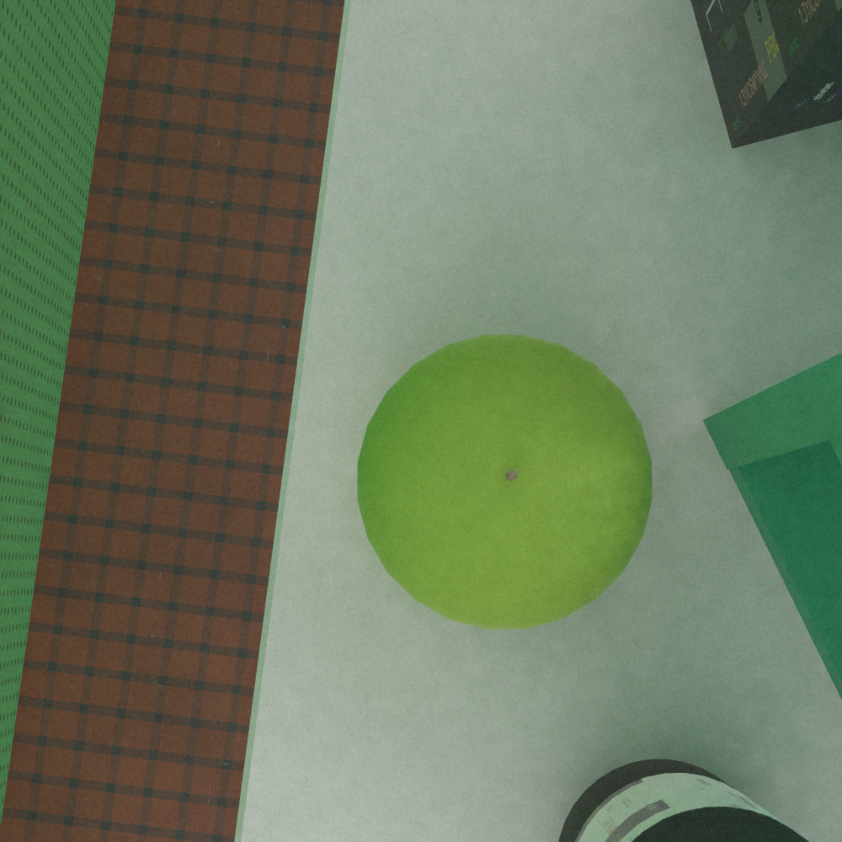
Tell me the distance from the viewpoint to the surface at x=569, y=551. No need to be exact. Use a full sentence. As far as I can tell, the surface at x=569, y=551 is 526 millimeters from the camera.
How far is the surface at x=675, y=717 located from the surface at x=53, y=482? No need to be exact. Use a full sentence. Between the surface at x=675, y=717 and the surface at x=53, y=482, the distance is 847 millimeters.
How far back from the lens is the surface at x=53, y=482? No need to be exact. Use a full sentence. The camera is separated from the surface at x=53, y=482 by 1374 millimeters.
Now determine: the surface at x=29, y=93 or the surface at x=675, y=717, which is farther from the camera? Use a full sentence. Ranking the surface at x=29, y=93 and the surface at x=675, y=717 by depth, the farther comes out as the surface at x=29, y=93.
What's the z-distance of the surface at x=580, y=460 from the camera? No need to be exact. Use a full sentence. The estimated depth of the surface at x=580, y=460 from the camera is 525 millimeters.
